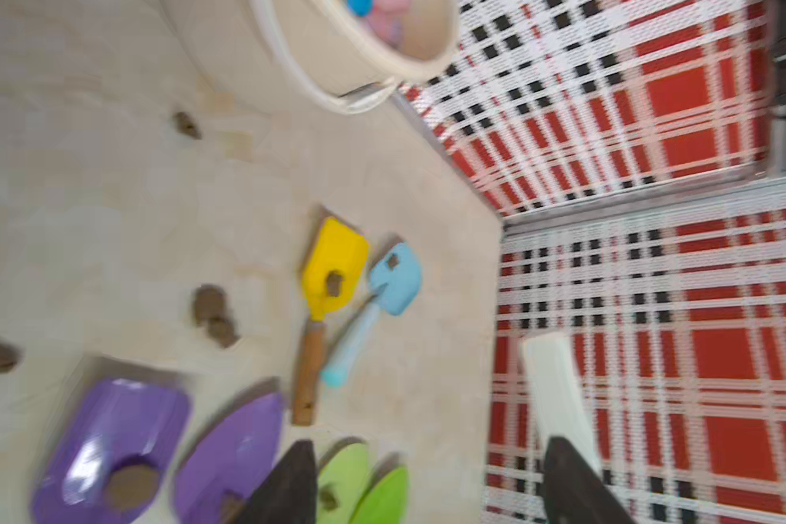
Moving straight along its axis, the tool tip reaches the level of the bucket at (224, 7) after 25.8 cm.
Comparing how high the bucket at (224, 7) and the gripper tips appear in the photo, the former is higher.
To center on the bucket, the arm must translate left.
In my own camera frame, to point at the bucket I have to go up.
